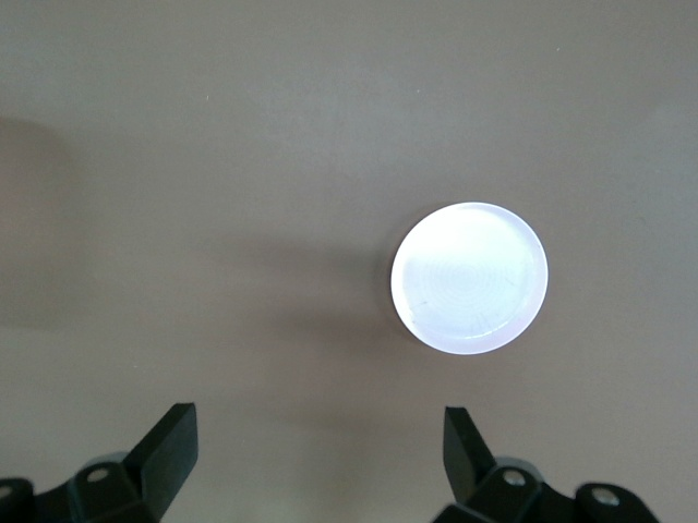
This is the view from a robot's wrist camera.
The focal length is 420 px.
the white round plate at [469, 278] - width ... 18.6 cm.
